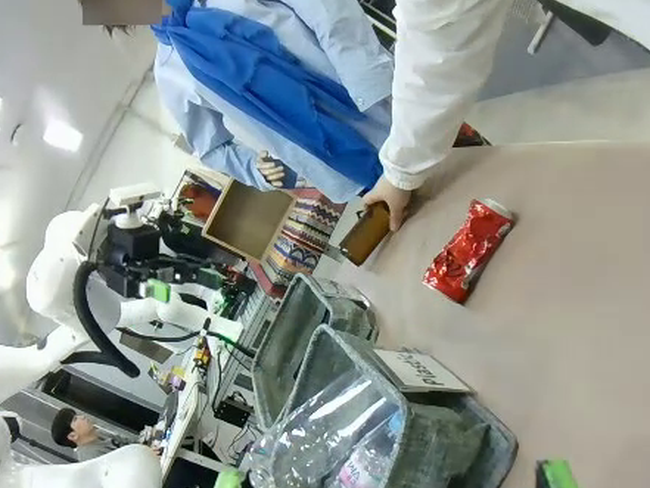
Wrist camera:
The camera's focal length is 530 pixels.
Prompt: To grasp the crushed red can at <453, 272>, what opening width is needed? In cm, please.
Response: 4.8

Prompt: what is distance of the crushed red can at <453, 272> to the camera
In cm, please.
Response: 60.5

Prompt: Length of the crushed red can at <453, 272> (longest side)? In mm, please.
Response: 124

